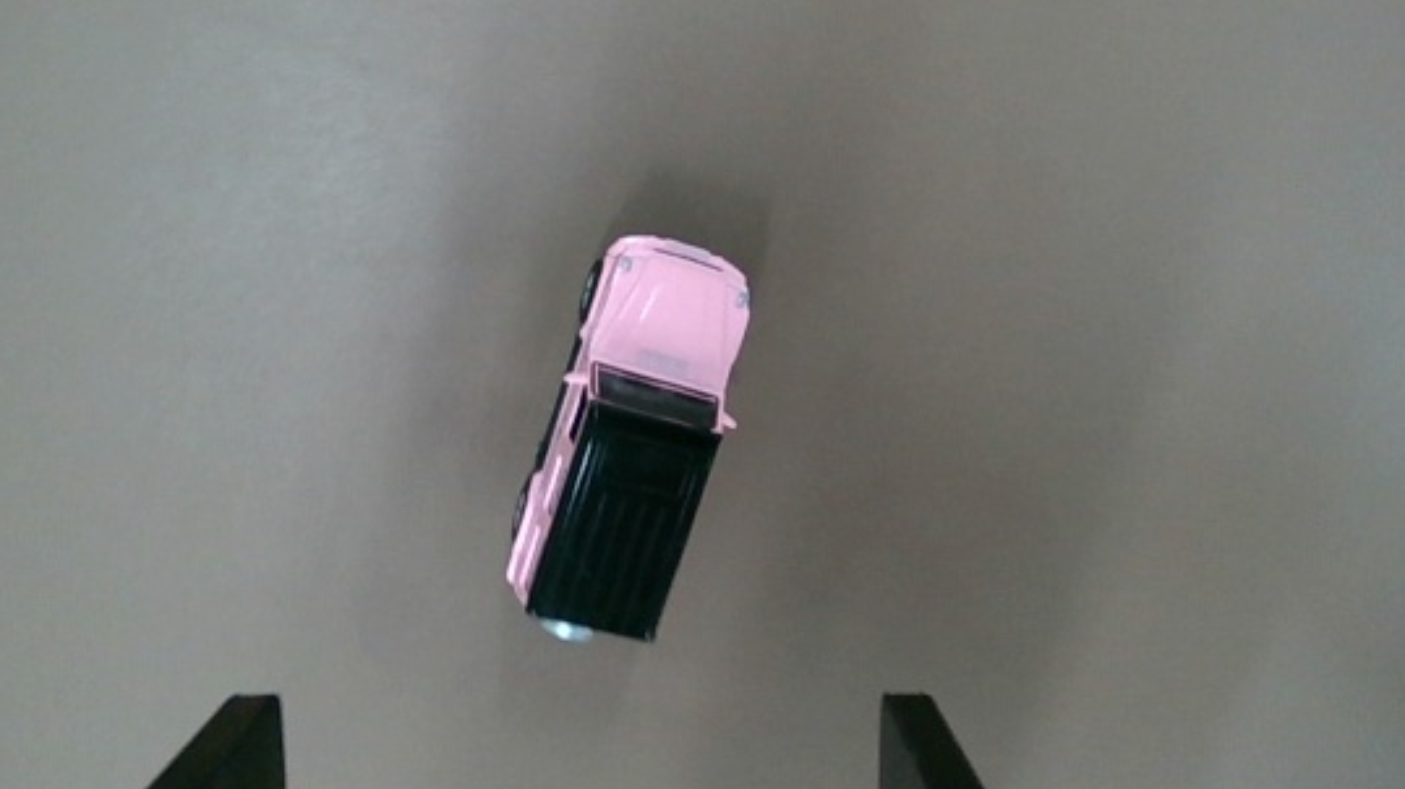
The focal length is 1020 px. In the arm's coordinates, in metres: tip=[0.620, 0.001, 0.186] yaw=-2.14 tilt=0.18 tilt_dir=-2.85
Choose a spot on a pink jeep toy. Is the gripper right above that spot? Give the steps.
Pink jeep toy: pixel (607, 502)
Spot straight below the gripper: (541, 399)
Gap right in the picture ≈ 0.018 m
Gap up in the picture ≈ -0.021 m
Picture right, in the arm's axes = (cos(yaw), sin(yaw)) = (cos(-2.14), sin(-2.14)) = (-0.539, -0.842)
Picture up, in the arm's axes = (-sin(yaw), cos(yaw)) = (0.842, -0.539)
Move = gap right × picture right + gap up × picture up = 0.018 × (-0.539, -0.842) + (-0.021) × (0.842, -0.539) = (-0.027, -0.004) m
New position = tip + move = (0.620, 0.001) + (-0.027, -0.004) = (0.593, -0.003) m
Length of the move = √((-0.027)² + (-0.004)²) = 0.027 m
Lined up (within 0.02 m)? 0.027 ≥ 0.02, so no
